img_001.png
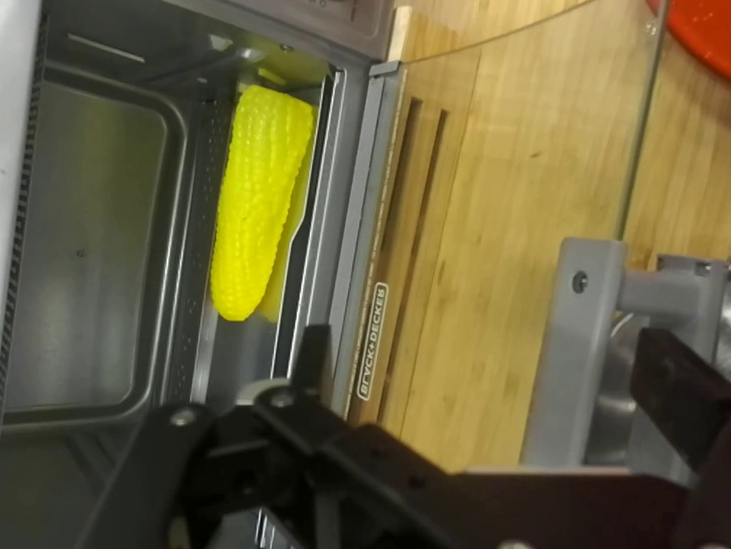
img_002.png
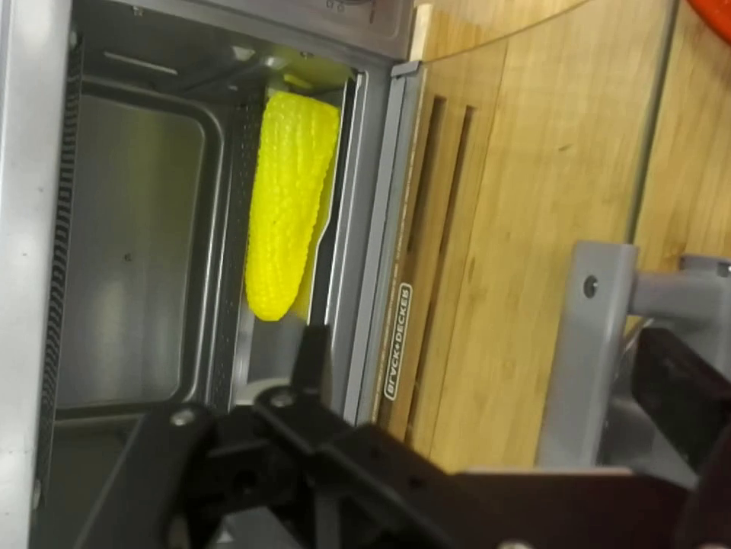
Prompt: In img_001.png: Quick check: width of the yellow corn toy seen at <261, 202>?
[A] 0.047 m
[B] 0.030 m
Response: [A]

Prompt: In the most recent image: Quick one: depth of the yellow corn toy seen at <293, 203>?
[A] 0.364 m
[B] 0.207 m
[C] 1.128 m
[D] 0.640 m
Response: [A]

